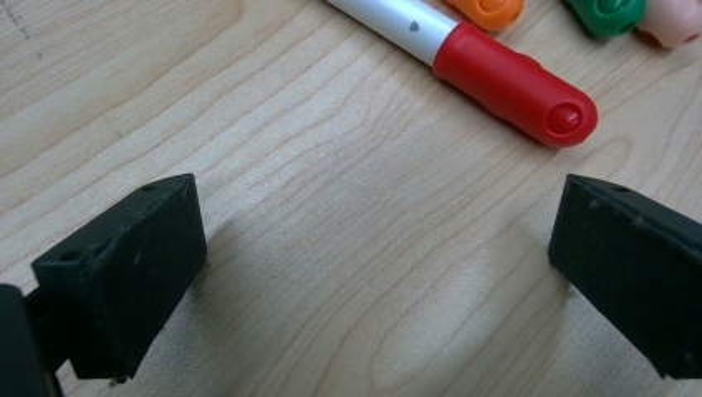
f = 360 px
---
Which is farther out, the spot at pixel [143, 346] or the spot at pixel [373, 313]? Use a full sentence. Out of the spot at pixel [143, 346] and the spot at pixel [373, 313], the one further from the camera is the spot at pixel [373, 313].
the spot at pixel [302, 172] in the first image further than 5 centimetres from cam yes
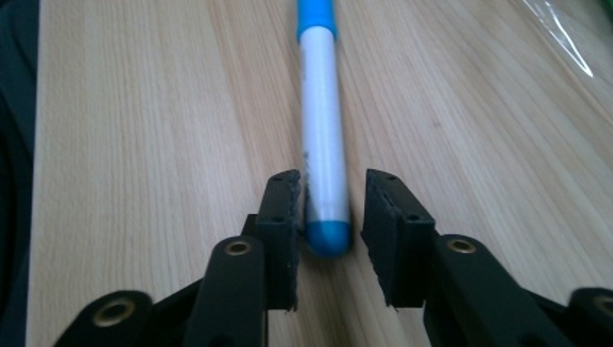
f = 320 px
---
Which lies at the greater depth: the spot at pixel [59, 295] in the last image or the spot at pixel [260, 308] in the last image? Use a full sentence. Checking the spot at pixel [59, 295] in the last image against the spot at pixel [260, 308] in the last image, the farther from the camera turns out to be the spot at pixel [59, 295] in the last image.
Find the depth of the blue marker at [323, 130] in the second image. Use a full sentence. The blue marker at [323, 130] in the second image appears at a camera distance of 11.6 centimetres.
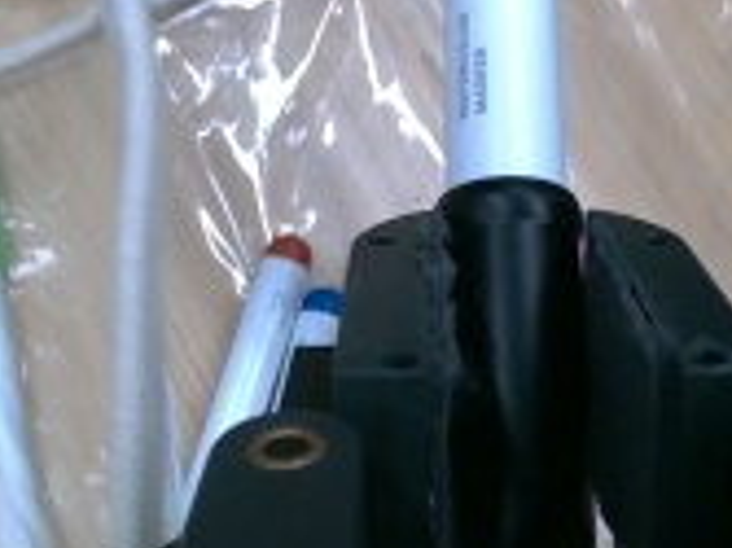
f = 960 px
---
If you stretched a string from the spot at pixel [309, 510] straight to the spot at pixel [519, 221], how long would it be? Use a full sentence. The vector from the spot at pixel [309, 510] to the spot at pixel [519, 221] has a length of 4.4 centimetres.
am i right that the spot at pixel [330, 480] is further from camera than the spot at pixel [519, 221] no
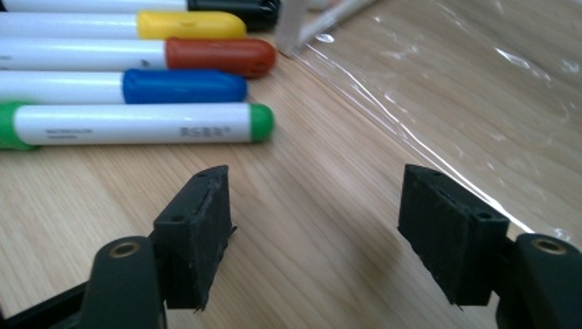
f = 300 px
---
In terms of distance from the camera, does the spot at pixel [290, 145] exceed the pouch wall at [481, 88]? no
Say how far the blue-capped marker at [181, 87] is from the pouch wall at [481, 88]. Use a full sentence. The 3D distance between the blue-capped marker at [181, 87] and the pouch wall at [481, 88] comes to 14.6 centimetres.
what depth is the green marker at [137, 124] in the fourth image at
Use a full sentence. The camera sees the green marker at [137, 124] in the fourth image at a depth of 11.2 centimetres.
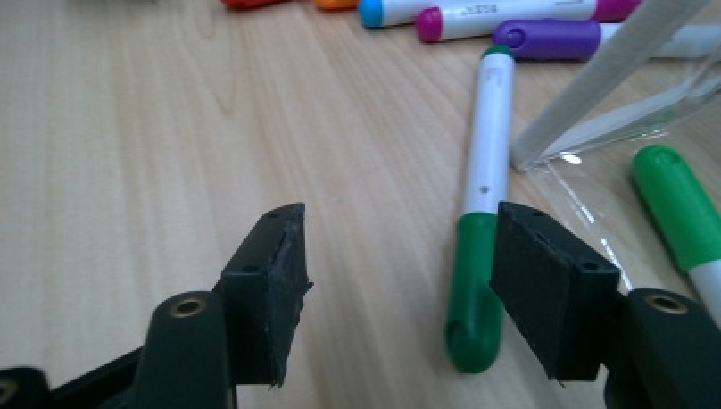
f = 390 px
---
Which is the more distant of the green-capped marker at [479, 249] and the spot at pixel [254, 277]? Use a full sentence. Between the spot at pixel [254, 277] and the green-capped marker at [479, 249], the one that lies farther from the camera is the green-capped marker at [479, 249].
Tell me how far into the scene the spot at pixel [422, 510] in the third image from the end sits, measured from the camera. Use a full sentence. The depth of the spot at pixel [422, 510] in the third image from the end is 7.8 centimetres.
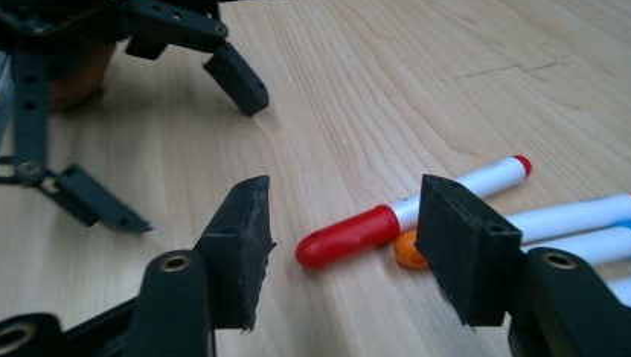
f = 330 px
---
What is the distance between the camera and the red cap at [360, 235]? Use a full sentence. The red cap at [360, 235] appears at a camera distance of 14.4 centimetres.
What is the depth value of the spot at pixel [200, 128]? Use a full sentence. The z-distance from the camera to the spot at pixel [200, 128] is 19.9 centimetres.
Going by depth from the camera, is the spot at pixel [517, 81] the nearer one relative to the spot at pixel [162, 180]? no
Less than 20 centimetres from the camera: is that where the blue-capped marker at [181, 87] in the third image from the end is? yes
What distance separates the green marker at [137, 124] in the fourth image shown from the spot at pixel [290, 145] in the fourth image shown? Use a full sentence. The distance of the green marker at [137, 124] in the fourth image shown from the spot at pixel [290, 145] in the fourth image shown is about 5.9 centimetres.
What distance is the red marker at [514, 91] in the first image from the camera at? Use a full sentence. The estimated depth of the red marker at [514, 91] in the first image from the camera is 9.8 centimetres.
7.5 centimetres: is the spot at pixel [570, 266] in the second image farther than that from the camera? yes
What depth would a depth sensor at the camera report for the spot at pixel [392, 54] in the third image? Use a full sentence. The camera is separated from the spot at pixel [392, 54] in the third image by 33.3 centimetres.
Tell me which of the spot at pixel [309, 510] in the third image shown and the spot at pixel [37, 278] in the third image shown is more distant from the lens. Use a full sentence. Comparing the spot at pixel [37, 278] in the third image shown and the spot at pixel [309, 510] in the third image shown, the more distant object is the spot at pixel [37, 278] in the third image shown.
